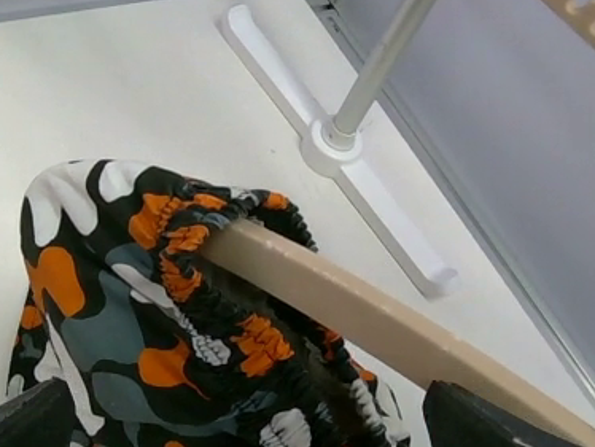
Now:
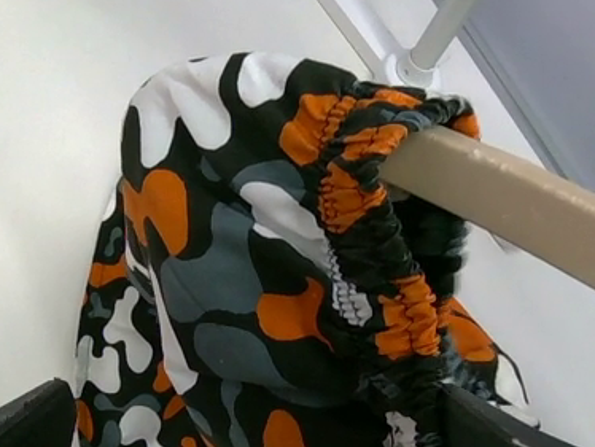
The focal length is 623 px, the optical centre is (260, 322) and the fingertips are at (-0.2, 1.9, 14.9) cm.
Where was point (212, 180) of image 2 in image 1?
[94, 253]
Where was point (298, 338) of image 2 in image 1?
[173, 385]
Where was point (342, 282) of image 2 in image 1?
[199, 335]
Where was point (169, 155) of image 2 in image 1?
[58, 234]
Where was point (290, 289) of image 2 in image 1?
[165, 344]
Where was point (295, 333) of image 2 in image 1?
[169, 381]
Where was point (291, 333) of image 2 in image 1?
[167, 381]
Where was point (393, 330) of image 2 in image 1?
[253, 355]
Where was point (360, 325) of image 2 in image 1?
[223, 363]
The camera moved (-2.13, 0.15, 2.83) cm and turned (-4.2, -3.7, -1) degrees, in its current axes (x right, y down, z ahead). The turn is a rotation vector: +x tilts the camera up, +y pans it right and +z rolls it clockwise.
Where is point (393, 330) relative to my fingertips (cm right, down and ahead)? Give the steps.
Same point in image 1: (253, 355)
Lens distortion: small
Without the rotation = (253, 355) rotated by (4.2, 3.7, 1) degrees = (293, 310)
Disparity in x = 293 - 393 = -100 px
Pixels from centre = 293 - 260 = 33 px
Depth = (focal length * move right - pixels from centre * move ahead) / disparity = (623 * (-2.13) - 33 * 2.83) / (-100) = (-1326.99 - 93.39) / (-100) = -1420.38 / (-100) = 14.2 cm
Right of the camera = (x - centre x) * depth / focal length = (393 - 260) * 14.2 / 623 = 3.0 cm
Down from the camera = (y - centre y) * depth / focal length = (330 - 322) * 14.2 / 623 = 0.2 cm
Offset = (right, down, depth) - fingertips = (3.0, 0.2, 14.2) - (-0.2, 1.9, 14.9) = (3.2, -1.7, -0.7) cm
Between the fingers? maybe
